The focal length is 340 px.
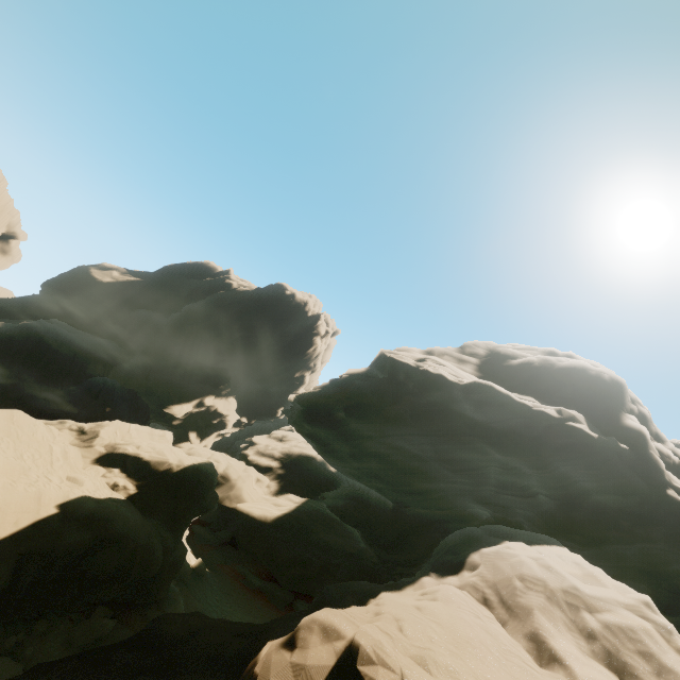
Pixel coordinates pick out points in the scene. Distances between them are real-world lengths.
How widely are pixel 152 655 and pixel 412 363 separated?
48.5ft

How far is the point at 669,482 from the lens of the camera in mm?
20531

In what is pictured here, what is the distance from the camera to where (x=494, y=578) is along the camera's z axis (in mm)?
8805

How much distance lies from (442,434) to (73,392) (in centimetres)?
3506

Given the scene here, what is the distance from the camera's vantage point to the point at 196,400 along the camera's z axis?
135 ft

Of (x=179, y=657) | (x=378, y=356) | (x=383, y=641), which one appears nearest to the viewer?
(x=383, y=641)

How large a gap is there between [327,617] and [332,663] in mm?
782

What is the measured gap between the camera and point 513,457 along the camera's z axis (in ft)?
60.7

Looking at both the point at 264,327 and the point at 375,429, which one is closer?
the point at 375,429

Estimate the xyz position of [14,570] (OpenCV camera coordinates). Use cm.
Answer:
(-1113, 786, 1162)

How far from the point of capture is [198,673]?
6.02 metres

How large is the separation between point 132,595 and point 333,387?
13.4 m

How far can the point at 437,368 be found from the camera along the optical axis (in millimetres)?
18000

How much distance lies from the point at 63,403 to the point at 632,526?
45015 mm

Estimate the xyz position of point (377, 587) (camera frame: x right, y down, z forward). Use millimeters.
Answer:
(943, 6176, 8500)

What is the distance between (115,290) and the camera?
5162 centimetres

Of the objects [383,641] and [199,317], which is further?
[199,317]

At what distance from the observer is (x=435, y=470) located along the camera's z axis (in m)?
21.0

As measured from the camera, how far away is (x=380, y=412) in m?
18.2

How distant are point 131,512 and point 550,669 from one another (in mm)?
17060

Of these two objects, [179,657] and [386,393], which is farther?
[386,393]

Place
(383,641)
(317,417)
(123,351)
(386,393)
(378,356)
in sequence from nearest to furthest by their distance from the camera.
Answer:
(383,641) < (386,393) < (317,417) < (378,356) < (123,351)

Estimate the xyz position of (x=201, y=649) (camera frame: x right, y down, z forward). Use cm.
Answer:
(-271, 605, 664)
